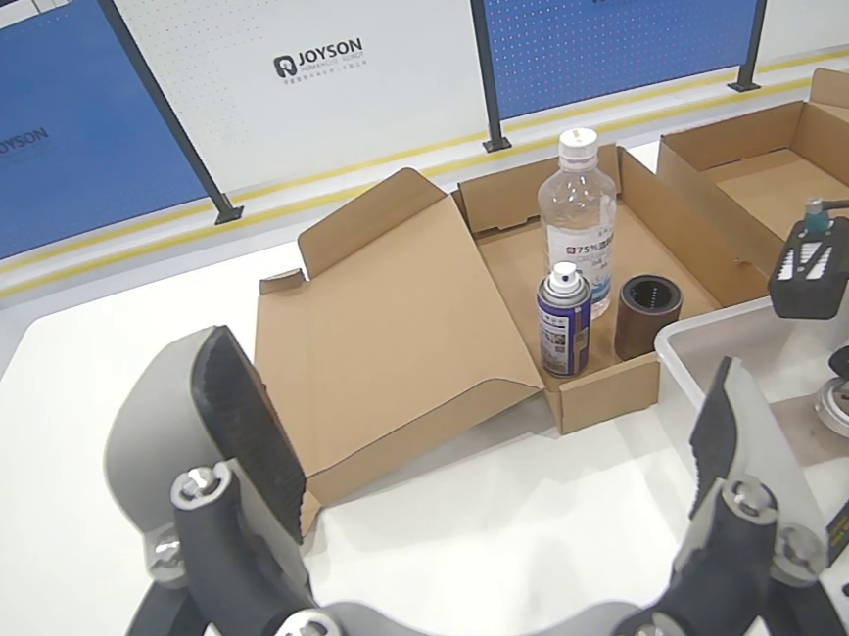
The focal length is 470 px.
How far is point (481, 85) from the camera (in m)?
2.365
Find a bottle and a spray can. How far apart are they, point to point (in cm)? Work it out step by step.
Bottle: pixel (577, 200), depth: about 37.9 cm
Spray can: pixel (563, 296), depth: about 36.7 cm
Offset across the image: about 8.1 cm
Depth offset = 37.9 - 36.7 = 1.2 cm
Straight-line distance = sqrt(offset across the image^2 + depth offset^2) = sqrt(8.1^2 + 1.2^2) = 8.2 cm
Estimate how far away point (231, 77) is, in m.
2.115
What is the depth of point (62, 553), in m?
0.389
